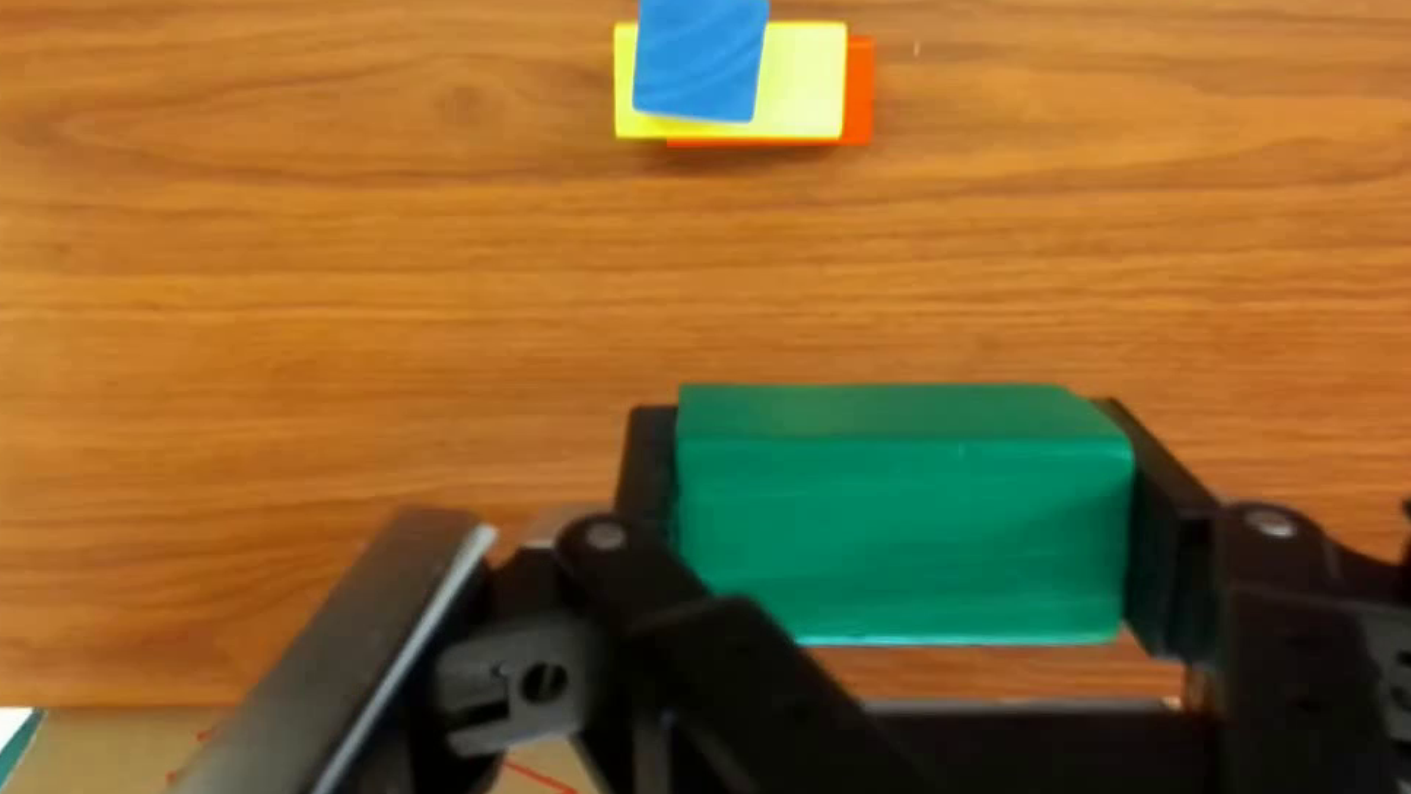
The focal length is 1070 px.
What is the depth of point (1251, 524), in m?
0.124
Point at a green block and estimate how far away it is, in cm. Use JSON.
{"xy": [906, 510], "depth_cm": 14.6}
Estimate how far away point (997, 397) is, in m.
0.164
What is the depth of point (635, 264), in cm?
35.9
